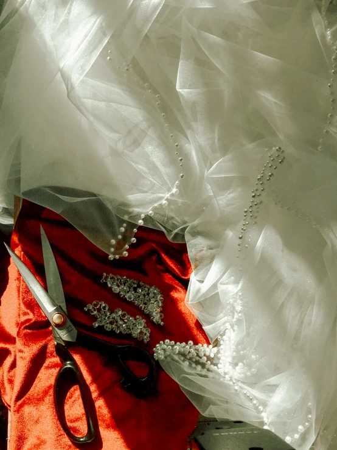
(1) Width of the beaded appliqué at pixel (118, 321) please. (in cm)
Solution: 2.5 cm, roughly.
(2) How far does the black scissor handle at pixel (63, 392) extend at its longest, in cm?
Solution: It measures roughly 11.6 cm.
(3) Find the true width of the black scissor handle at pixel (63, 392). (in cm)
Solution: 3.9 cm, roughly.
